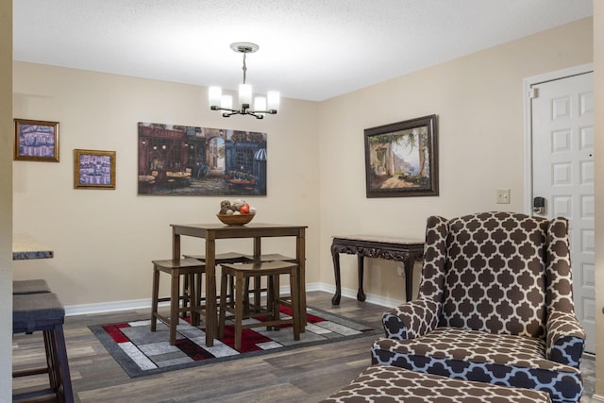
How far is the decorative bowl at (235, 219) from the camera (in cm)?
384.0
